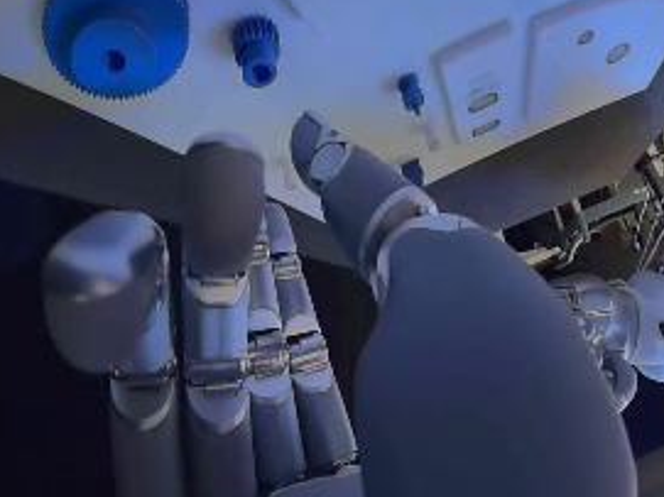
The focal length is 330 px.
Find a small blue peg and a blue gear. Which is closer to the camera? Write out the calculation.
Small blue peg: pixel (253, 50), depth ≈ 12.3 cm
Blue gear: pixel (116, 20), depth ≈ 8.1 cm
Compare the depths: 8.1 < 12.3
Closer to the camera: blue gear
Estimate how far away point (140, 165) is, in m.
0.184
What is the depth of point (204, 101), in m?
0.157
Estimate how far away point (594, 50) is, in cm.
18.4
